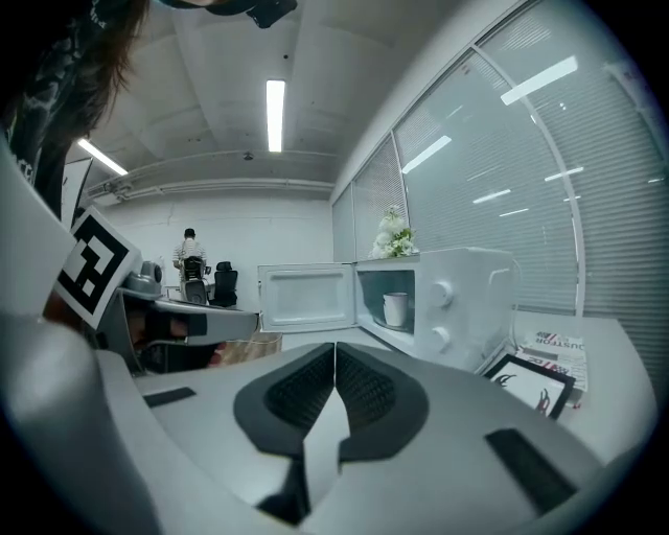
> Measure the straight-line distance from point (284, 200) to the cup at (396, 308).
3.46 metres
> If I drew a straight line from point (422, 193) to point (338, 167), how long would it be?
2.30 metres
> Give the depth of the cup at (396, 308) relative to the camera.
0.43 metres
> How far is point (308, 248) from me, looking through this camera?
3.25 metres
